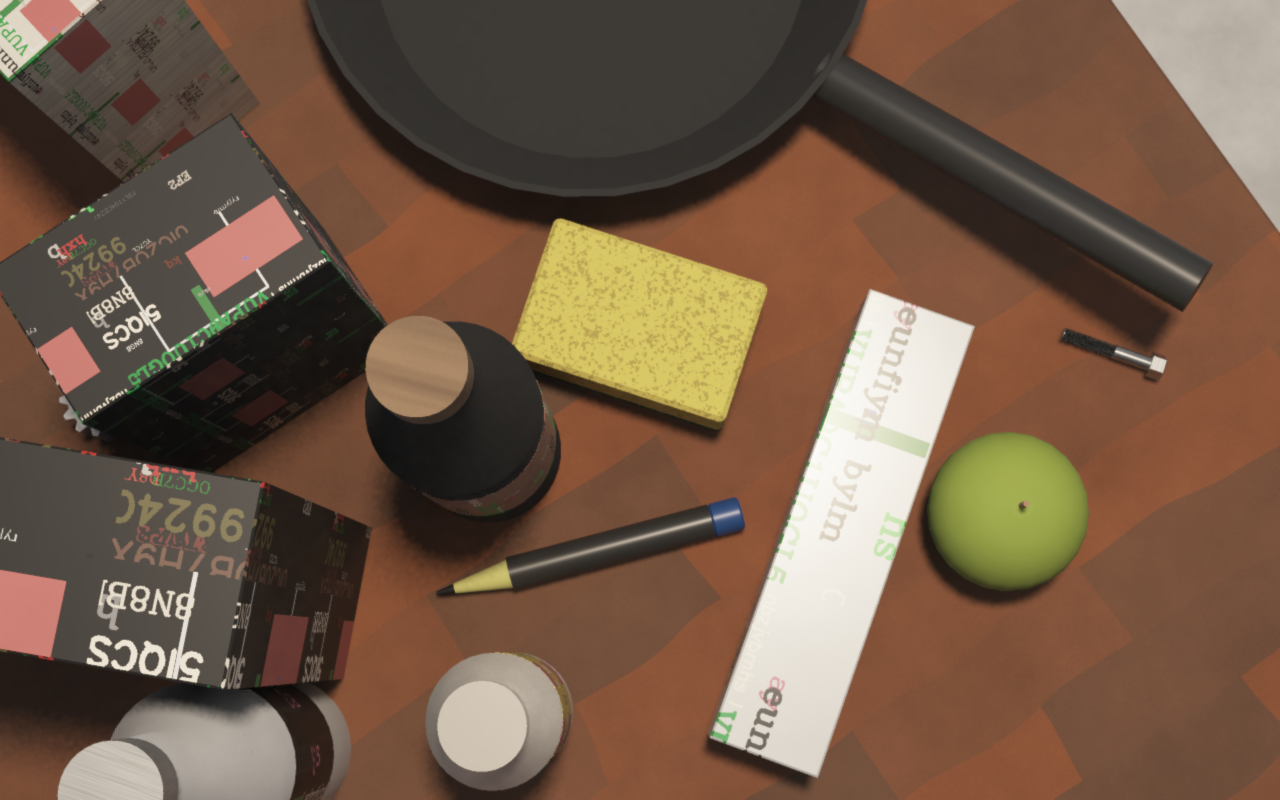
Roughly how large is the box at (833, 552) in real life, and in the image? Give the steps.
Physical size ≈ 18.7 cm
Endpoints: (762, 756), (920, 307)
Size in the image = √((920 - 762)² + (756 - 307)²) = 476 px
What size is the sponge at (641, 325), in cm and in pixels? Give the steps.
Physical size ≈ 8.9 cm
Endpoints: (531, 289), (744, 359)
Size in the image = √((744 - 531)² + (359 - 289)²) = 224 px
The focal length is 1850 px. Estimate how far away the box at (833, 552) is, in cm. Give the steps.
Depth = focal length × physical size / size in the image = 1850 × 18.7 / 476 = 72.7 cm
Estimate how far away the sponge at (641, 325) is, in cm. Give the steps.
Depth = focal length × physical size / size in the image = 1850 × 8.9 / 224 = 73.5 cm
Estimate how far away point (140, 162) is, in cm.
74.6
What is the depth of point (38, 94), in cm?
63.9
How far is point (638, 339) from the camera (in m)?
0.737
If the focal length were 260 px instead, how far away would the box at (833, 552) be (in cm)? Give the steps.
Depth = focal length × physical size / size in the image = 260 × 18.7 / 476 = 10.2 cm
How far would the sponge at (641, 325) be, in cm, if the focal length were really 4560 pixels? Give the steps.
Depth = focal length × physical size / size in the image = 4560 × 8.9 / 224 = 181.2 cm
